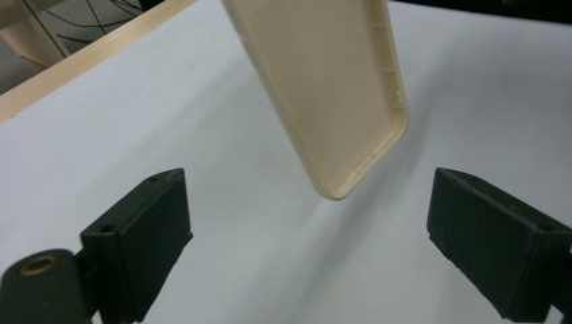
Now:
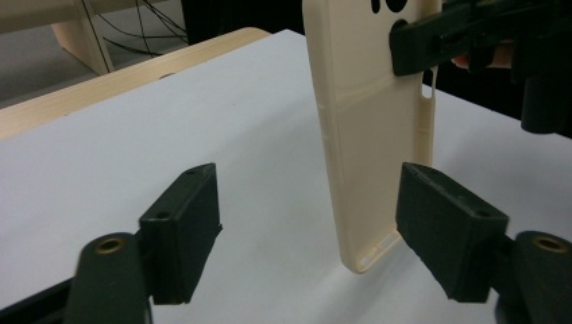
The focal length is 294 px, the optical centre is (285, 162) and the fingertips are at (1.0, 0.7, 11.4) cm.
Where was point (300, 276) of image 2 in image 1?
[282, 219]
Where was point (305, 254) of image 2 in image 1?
[285, 197]
